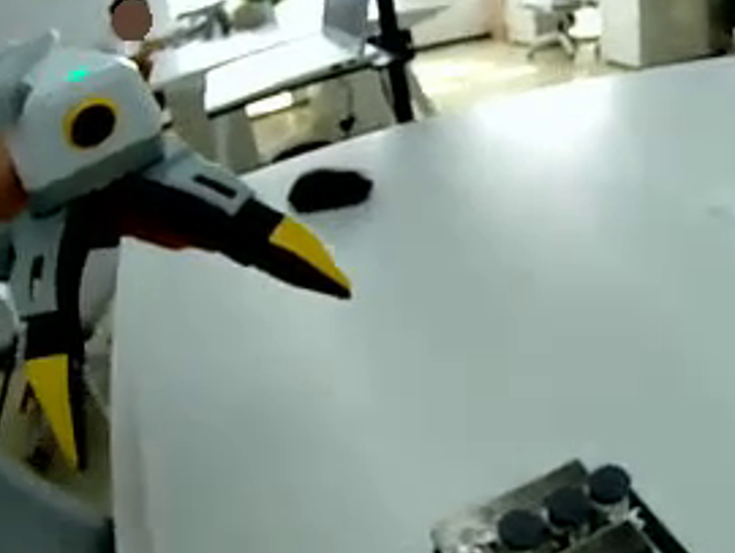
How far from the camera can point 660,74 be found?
89.3 cm

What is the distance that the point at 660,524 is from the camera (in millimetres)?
245

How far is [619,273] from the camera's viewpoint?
1.441 ft

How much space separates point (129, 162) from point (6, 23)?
432.3 cm

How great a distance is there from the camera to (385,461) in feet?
1.090

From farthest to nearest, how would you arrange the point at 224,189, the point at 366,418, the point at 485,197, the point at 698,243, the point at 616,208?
the point at 485,197 → the point at 616,208 → the point at 698,243 → the point at 366,418 → the point at 224,189

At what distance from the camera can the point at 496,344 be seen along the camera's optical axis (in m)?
0.398

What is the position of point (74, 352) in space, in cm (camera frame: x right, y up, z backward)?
(-13.1, -3.1, -23.2)

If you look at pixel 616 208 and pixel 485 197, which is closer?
pixel 616 208

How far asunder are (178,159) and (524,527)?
24.7 centimetres

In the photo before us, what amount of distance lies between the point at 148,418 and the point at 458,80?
3.720 meters

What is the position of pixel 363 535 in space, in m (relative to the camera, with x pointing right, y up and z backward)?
(-0.005, -0.140, -0.291)

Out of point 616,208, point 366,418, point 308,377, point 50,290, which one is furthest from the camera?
point 616,208

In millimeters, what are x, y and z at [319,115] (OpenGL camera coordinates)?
(-283, 905, -3178)

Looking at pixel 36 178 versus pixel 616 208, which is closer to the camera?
pixel 36 178

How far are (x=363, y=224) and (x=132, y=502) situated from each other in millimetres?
356

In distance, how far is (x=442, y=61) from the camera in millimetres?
4283

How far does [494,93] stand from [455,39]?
5.090ft

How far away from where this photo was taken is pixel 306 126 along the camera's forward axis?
10.958 ft

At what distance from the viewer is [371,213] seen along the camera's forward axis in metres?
0.607

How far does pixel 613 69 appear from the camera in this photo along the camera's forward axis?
3574 mm

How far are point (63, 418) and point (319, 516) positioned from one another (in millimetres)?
159

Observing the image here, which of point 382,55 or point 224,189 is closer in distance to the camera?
point 224,189
